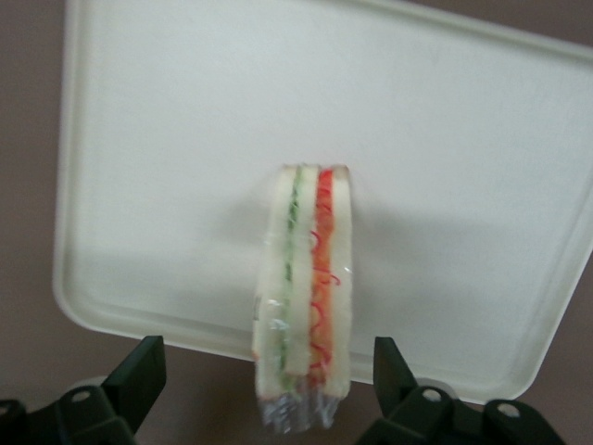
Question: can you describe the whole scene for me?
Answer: a plastic-wrapped sandwich with green and reddish-orange fillings sits on a white tray, with one end sticking out over the tray's near edge. the tray rests on a plain brownish surface. two black gripper fingers reach in from the bottom of the view.

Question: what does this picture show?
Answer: a wrapped sandwich on a pale tray, seen from above with a black gripper's fingers at the bottom of the frame.

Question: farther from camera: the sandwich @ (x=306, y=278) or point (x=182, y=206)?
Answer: point (x=182, y=206)

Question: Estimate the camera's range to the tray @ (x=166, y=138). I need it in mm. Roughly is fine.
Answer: roughly 250 millimetres

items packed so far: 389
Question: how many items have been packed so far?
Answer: 389 items have been packed so far.

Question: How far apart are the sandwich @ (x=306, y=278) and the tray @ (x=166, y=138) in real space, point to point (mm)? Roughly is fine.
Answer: roughly 138 millimetres

